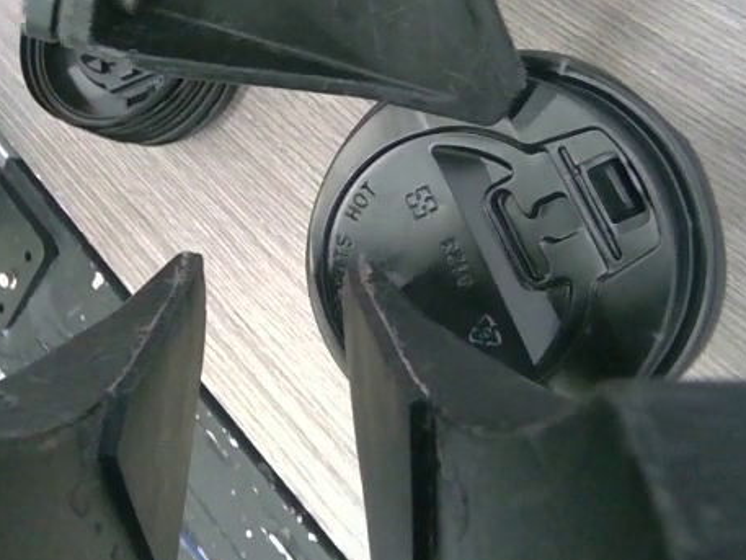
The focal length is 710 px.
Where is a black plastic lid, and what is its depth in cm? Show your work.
Location: (532, 219)
Edges: (321, 190), (722, 246)
Span in pixels = √((722 − 321)² + (246 − 190)²) = 405 px
Physical span ≈ 8.3 cm
Depth = focal length × physical span ÷ span in pixels = 710 × 8.3 ÷ 405 = 14.6 cm
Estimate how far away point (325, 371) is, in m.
0.304
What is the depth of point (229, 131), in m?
0.332
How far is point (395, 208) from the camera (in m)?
0.157
